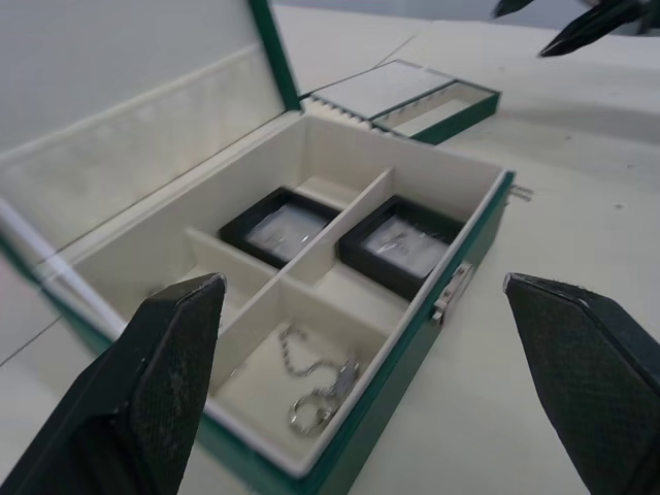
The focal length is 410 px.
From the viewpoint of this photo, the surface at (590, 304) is 0.073 m away.
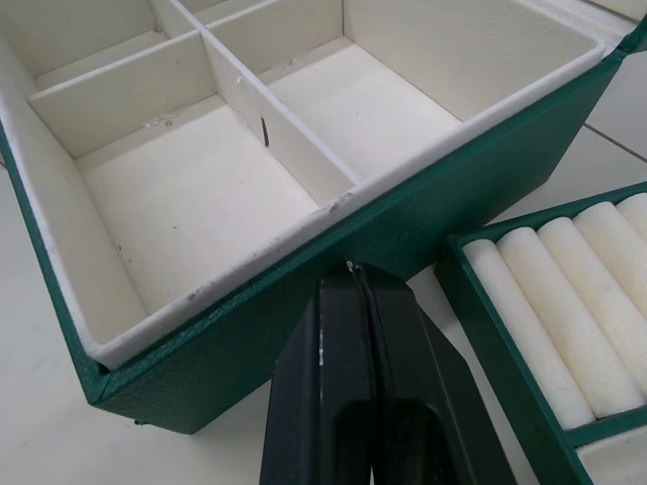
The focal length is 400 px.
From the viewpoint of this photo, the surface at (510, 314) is 0.120 m away.
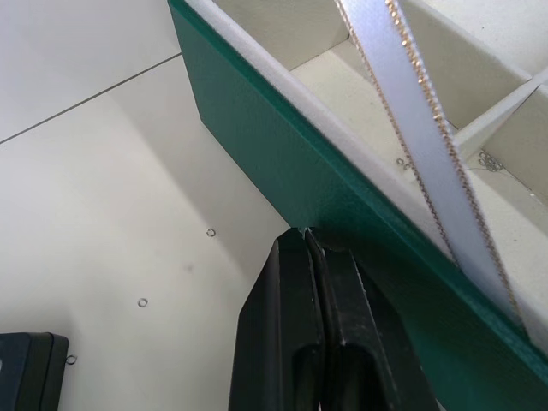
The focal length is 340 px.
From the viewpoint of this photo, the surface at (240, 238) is 0.127 m away.
